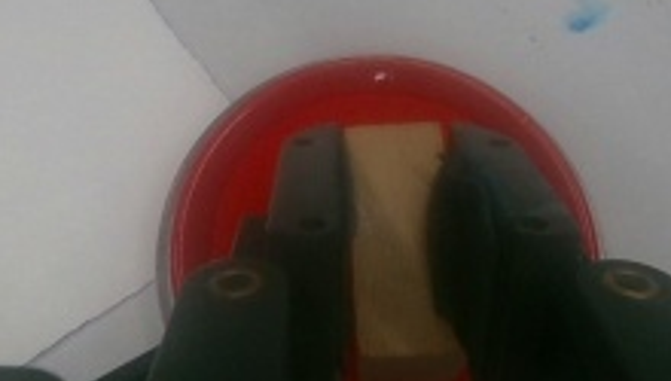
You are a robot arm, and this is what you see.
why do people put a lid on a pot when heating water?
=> it traps the heat so the water boils faster.
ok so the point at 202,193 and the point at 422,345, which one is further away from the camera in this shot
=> the point at 202,193
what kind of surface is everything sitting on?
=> a plain whitish-grey surface
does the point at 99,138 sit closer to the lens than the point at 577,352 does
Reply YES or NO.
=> NO
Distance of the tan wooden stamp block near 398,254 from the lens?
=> about 96mm
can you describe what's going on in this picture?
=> a dark gripper has its two fingers on either side of a light tan wooden block. below it is a round red dish or plate sitting on a pale surface. there's also a small blue smudge near the top right.
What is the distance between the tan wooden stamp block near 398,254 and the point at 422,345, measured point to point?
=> about 13mm
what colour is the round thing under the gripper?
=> it's red.
